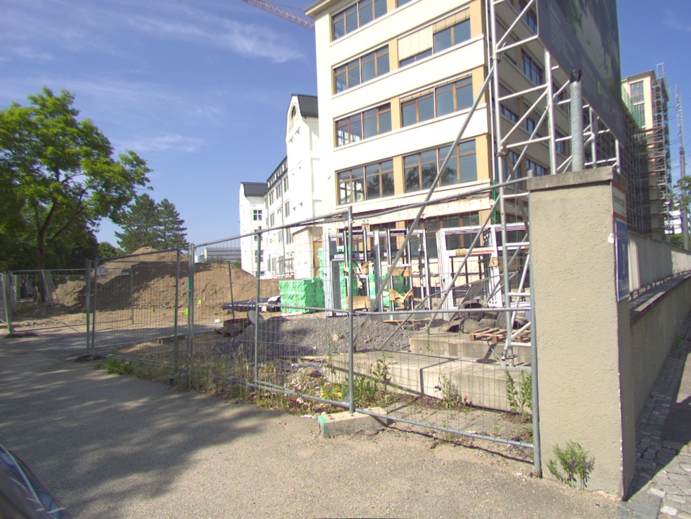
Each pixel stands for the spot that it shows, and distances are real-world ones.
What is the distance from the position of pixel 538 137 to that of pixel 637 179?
7305 cm

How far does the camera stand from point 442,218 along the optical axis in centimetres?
2610

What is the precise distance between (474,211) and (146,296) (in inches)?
728

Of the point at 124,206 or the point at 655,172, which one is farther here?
the point at 655,172

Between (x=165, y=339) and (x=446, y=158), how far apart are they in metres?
9.97

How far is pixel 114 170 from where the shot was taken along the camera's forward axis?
2371 cm

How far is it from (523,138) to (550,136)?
25cm

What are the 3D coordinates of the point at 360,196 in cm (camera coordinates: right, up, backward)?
(130, 510, -3595)

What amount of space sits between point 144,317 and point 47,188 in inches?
365

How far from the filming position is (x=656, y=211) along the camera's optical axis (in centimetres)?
6124

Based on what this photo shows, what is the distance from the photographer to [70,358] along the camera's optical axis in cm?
956

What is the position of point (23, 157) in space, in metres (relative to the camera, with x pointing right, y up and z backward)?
(-18.97, 5.87, -26.29)

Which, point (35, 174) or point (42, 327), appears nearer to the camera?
point (42, 327)

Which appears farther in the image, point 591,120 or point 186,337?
point 186,337

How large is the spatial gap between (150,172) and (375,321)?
21.4 m

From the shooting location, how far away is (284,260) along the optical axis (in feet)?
230

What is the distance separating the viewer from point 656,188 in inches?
2496

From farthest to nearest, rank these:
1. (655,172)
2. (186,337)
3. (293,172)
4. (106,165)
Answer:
(655,172) → (293,172) → (106,165) → (186,337)

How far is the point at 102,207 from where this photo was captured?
890 inches

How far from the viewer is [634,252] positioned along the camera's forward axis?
2.47 m

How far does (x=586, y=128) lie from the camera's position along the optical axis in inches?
110

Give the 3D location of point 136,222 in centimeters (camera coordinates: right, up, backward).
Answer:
(-3836, 652, -8109)

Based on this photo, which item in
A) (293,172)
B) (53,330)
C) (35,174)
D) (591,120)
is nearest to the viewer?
(591,120)
